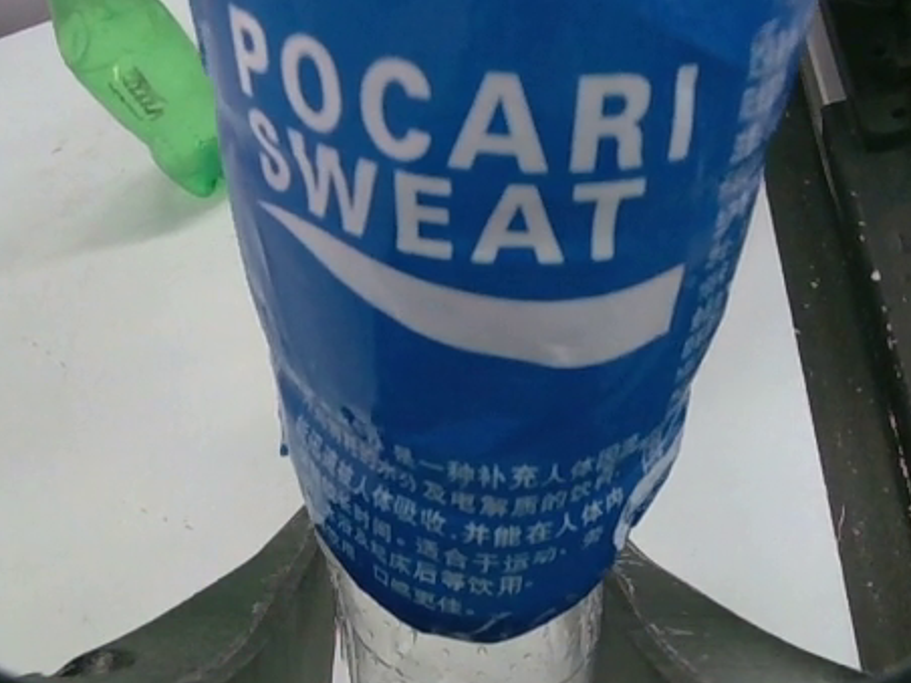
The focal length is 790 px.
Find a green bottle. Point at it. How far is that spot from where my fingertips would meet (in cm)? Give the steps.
Where the fingertips would meet: pixel (456, 515), depth ≈ 14.9 cm
Green bottle: pixel (125, 47), depth ≈ 39.8 cm
Ahead = object depth - fingertip depth = 39.8 - 14.9 = 24.9 cm
Right of the fingertips ≈ -17.2 cm
Down from the fingertips ≈ -20.8 cm
Distance = sqrt(ahead^2 + right^2 + down^2) = sqrt(24.9^2 + (-17.2)^2 + (-20.8)^2) = 36.7 cm
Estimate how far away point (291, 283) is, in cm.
7.6
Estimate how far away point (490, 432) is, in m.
0.079
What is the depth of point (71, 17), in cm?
38.9
